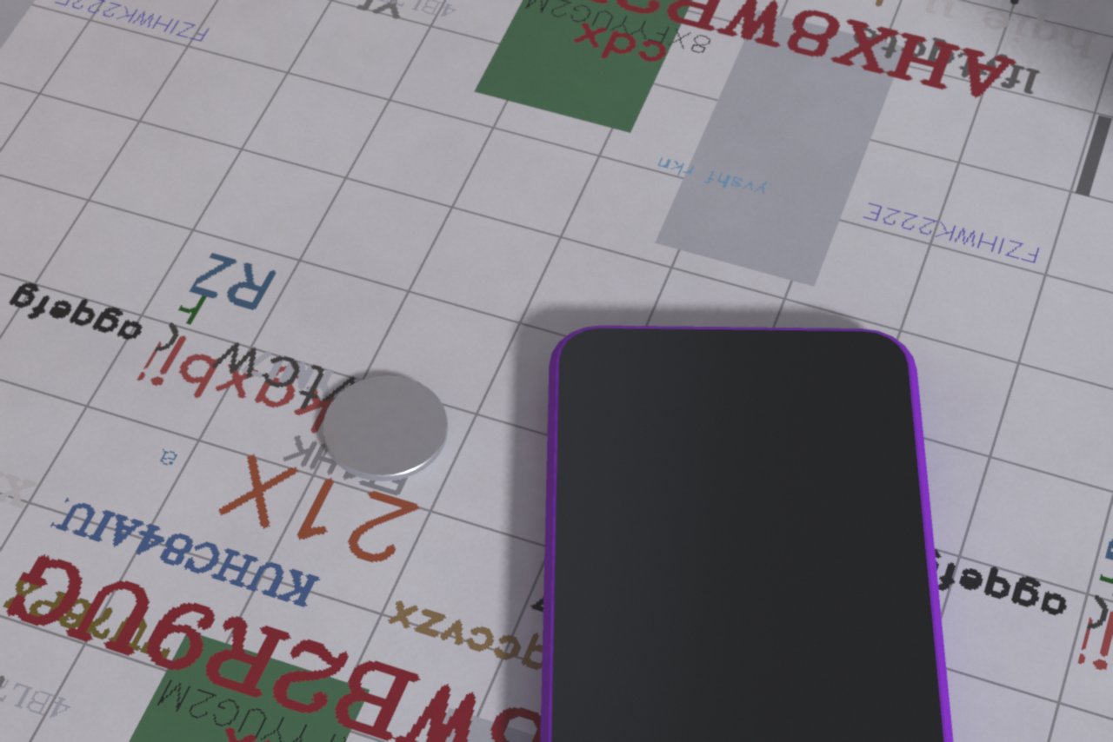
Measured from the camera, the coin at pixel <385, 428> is 456 mm away.
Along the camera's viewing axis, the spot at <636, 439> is 447 mm out.
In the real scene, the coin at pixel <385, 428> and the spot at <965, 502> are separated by 114 mm, point to point.
